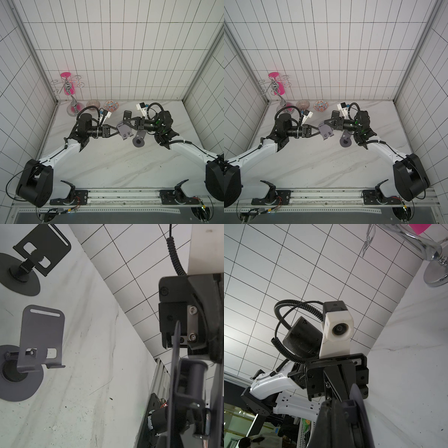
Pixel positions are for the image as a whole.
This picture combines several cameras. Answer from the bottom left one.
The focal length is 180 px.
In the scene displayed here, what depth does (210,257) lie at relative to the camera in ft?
0.415

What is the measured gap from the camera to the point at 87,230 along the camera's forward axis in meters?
0.686

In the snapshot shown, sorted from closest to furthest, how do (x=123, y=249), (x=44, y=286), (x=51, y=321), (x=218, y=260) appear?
(x=218, y=260)
(x=51, y=321)
(x=44, y=286)
(x=123, y=249)

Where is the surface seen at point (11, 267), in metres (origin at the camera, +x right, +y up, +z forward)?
(-0.176, 0.119, 0.400)

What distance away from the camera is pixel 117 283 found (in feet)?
2.328

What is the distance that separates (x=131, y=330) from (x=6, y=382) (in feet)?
1.406

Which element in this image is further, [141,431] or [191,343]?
[141,431]

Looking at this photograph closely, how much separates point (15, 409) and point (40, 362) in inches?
2.97

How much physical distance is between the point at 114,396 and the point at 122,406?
0.034 metres

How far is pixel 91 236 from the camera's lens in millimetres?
685

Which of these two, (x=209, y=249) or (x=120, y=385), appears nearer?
(x=209, y=249)

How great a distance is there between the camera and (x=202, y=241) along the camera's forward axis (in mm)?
126

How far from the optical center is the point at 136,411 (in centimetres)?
49.4

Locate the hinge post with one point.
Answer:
(192,379)

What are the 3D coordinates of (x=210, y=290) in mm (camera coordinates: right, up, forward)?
(68, 30, 112)

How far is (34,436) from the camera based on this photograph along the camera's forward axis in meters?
0.299

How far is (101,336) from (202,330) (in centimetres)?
40.6

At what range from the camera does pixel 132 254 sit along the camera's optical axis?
0.649 m
